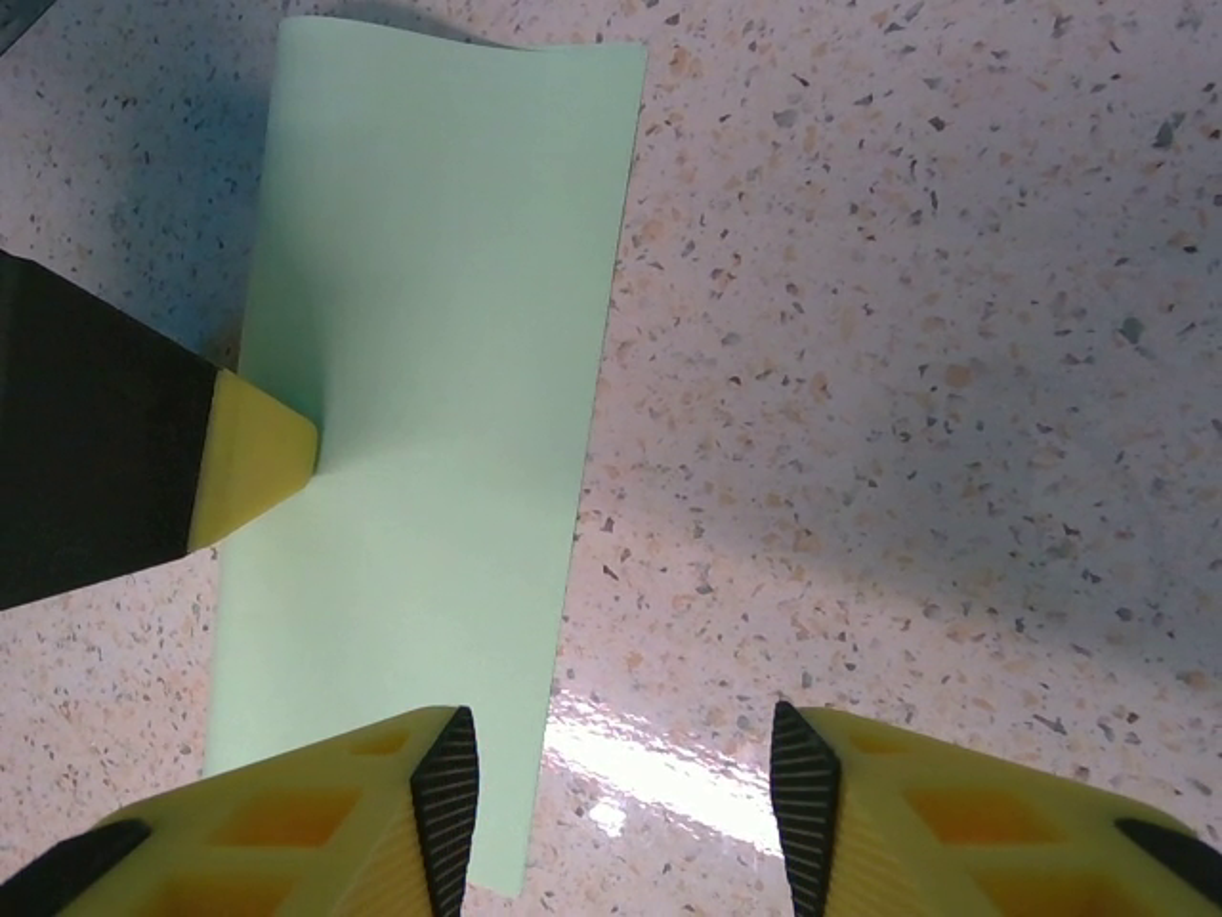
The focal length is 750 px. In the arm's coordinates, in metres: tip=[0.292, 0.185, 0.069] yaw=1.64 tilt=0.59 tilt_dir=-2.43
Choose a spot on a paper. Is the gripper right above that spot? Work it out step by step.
Paper: at (443, 191)
Going straight down, the gripper lands at: (738, 638)
Gap right in the picture ≈ -0.067 m
Gap up in the picture ≈ 0.099 m
Picture right, in the arm's axes = (cos(yaw), sin(yaw)) = (cos(1.64), sin(1.64)) = (-0.069, 0.998)
Picture up, in the arm's axes = (-sin(yaw), cos(yaw)) = (-0.998, -0.069)
Move = gap right × picture right + gap up × picture up = -0.067 × (-0.069, 0.998) + 0.099 × (-0.998, -0.069) = (-0.094, -0.074) m
Target = tip + move = (0.292, 0.185) + (-0.094, -0.074) = (0.198, 0.111) m
Length of the move = √((-0.094)² + (-0.074)²) = 0.120 m
Lined up (within 0.02 m)? 0.120 ≥ 0.02, so no
